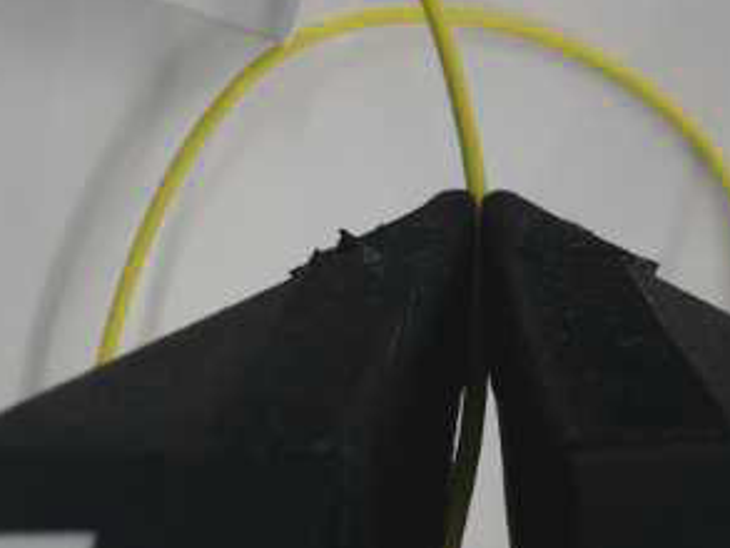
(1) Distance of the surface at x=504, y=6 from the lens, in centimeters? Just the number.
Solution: 21.5
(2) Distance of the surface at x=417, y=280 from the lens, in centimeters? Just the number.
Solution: 12.0
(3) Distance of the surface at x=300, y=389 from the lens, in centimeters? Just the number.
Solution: 8.9
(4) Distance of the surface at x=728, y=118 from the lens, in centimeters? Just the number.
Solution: 21.9
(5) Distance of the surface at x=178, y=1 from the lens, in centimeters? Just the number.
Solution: 19.6
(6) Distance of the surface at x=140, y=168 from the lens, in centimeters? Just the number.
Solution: 21.8
